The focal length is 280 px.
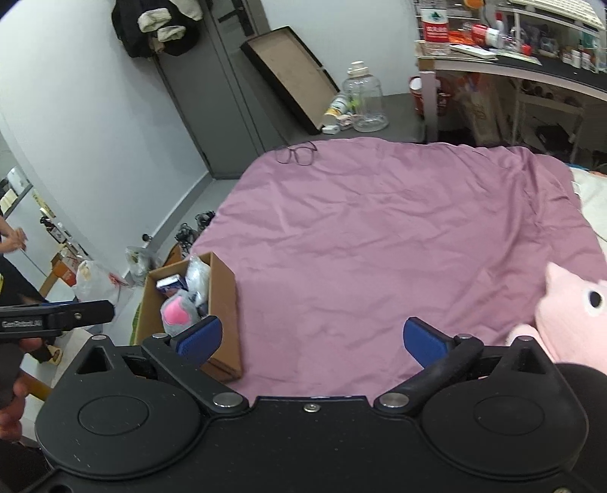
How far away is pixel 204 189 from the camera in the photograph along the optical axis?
1.78 metres

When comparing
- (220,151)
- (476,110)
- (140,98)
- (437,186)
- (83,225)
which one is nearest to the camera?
(437,186)

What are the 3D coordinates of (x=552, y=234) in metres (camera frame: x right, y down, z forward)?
(0.445, -0.029, 0.380)

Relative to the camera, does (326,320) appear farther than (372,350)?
Yes

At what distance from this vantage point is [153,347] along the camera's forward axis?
3.01 inches

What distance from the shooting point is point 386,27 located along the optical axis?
2.642 ft

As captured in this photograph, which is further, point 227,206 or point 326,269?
point 227,206

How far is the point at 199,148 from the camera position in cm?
168.1

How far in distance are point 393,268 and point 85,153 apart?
146.3 cm

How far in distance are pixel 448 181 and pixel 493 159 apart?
0.16 meters

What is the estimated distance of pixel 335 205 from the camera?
59.0 centimetres

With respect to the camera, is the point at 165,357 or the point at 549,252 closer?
the point at 165,357

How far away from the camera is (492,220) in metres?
0.45

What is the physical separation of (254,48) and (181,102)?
3.077 ft

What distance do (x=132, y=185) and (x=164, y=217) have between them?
0.976 ft

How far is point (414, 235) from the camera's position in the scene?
0.48m

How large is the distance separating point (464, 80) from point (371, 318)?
2.967 feet

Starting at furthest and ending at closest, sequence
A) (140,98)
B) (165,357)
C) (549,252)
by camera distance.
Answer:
(140,98)
(549,252)
(165,357)

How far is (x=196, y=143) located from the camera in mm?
1654

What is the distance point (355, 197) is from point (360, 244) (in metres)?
0.14

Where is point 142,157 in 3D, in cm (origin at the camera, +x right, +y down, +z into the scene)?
(-95.0, -52.4, 133.1)

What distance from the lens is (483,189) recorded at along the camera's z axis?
49.5cm

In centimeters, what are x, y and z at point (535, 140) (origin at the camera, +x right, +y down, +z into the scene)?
(89.2, -43.8, 80.0)
